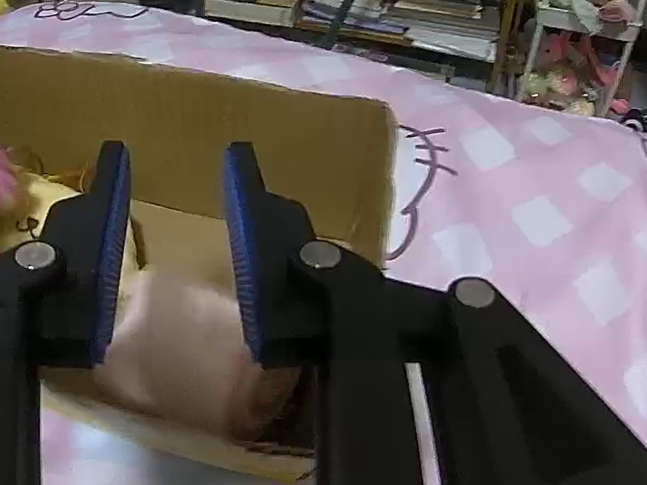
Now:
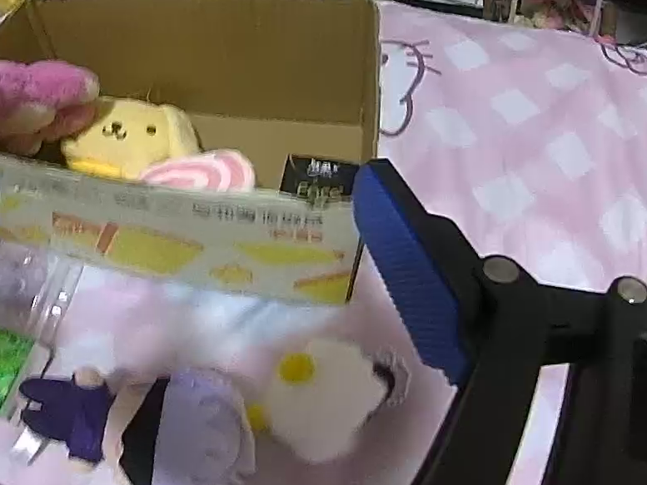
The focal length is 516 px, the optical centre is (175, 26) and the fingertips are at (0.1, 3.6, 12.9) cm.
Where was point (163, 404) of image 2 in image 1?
out of view
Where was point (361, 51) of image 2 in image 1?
[364, 160]
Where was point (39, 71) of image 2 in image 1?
out of view
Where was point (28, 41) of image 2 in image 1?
out of view
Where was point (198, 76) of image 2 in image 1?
[152, 162]
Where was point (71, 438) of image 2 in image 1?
out of view
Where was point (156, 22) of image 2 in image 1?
[100, 94]
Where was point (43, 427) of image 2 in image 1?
out of view
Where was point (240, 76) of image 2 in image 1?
[200, 172]
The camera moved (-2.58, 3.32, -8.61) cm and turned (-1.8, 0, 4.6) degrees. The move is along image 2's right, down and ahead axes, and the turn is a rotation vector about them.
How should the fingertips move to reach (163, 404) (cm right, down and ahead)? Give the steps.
Same point in image 1: out of view, so can't triangulate
Depth ≈ 18.3 cm
Right of the camera ≈ -0.5 cm
Down from the camera ≈ 16.7 cm
From the fingertips = (right, down, depth) − fingertips = (-0.5, 16.7, 18.3) − (0.1, 3.6, 12.9) = (-0.6, 13.1, 5.4) cm
Between the fingers? no
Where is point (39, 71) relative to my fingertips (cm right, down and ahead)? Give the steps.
Same point in image 1: out of view, so can't triangulate
Depth ≈ 30.7 cm
Right of the camera ≈ -8.3 cm
Down from the camera ≈ 2.7 cm
From the fingertips = (right, down, depth) − fingertips = (-8.3, 2.7, 30.7) − (0.1, 3.6, 12.9) = (-8.4, -0.9, 17.8) cm
Between the fingers? no
